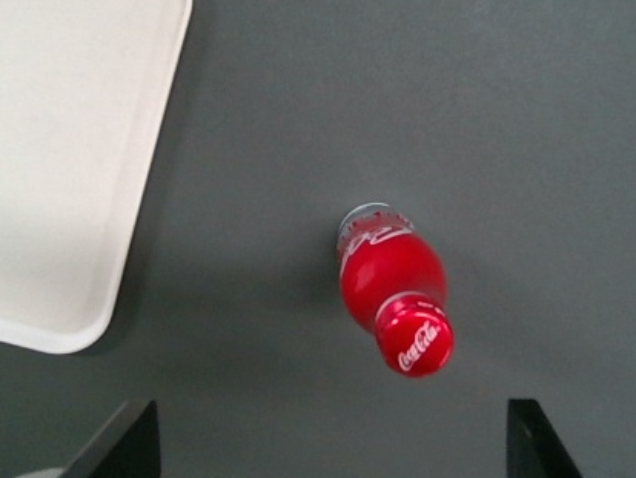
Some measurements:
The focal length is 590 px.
Question: Give the pixel coordinates of the tray.
Answer: (3,99)

Question: Can you tell how far the spot at pixel (467,166) is from the camera? Roughly is fine.
Answer: 38 cm.

Question: So how far is the spot at pixel (180,385) from the spot at pixel (455,466)? Roughly is fine.
Answer: 20 cm.

Question: Locate the bottle and estimate the distance from the camera (centimetres).
Answer: (395,292), 23 cm

